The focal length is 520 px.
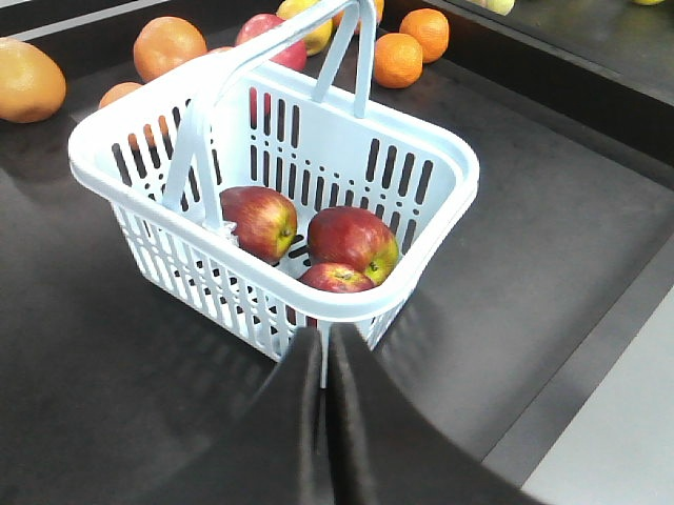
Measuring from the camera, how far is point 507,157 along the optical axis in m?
0.639

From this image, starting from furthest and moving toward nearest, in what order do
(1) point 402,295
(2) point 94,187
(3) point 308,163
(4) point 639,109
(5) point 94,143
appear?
(4) point 639,109
(3) point 308,163
(5) point 94,143
(2) point 94,187
(1) point 402,295

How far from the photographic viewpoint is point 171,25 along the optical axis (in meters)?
0.653

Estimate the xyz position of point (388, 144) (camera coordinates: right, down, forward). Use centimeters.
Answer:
(5.3, -7.4, 42.9)

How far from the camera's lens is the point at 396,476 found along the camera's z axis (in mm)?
63

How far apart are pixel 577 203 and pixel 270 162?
0.345 meters

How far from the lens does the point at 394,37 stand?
699mm

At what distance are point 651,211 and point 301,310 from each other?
47.2 cm

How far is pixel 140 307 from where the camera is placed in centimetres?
45.9

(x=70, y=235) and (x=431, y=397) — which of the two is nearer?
(x=431, y=397)

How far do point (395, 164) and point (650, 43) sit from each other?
0.694 meters

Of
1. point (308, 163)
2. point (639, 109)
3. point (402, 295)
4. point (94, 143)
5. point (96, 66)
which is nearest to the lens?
point (402, 295)

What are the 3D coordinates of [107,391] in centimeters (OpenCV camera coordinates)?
(-16.6, 12.2, 40.4)

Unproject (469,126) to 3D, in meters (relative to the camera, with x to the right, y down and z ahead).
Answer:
(0.190, -0.140, 0.682)

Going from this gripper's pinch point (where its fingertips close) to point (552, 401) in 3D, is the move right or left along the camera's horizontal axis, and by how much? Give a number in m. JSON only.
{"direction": "right", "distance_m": 0.147}

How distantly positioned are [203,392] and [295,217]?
6.67 inches

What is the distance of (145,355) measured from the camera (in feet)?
1.403

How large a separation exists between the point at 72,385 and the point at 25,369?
42 millimetres

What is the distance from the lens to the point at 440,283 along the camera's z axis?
495mm

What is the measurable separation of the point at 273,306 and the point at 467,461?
350 millimetres

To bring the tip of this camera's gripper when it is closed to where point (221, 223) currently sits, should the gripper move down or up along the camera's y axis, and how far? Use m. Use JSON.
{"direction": "up", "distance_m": 0.036}

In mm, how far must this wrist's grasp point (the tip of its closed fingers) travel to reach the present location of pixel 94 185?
294

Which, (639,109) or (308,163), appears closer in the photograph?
(308,163)

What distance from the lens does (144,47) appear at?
25.50 inches

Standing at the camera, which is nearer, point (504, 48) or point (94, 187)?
point (94, 187)

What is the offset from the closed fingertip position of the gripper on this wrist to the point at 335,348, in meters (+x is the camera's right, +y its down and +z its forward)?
(0.002, -0.007, -0.019)

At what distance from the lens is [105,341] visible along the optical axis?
0.435 metres
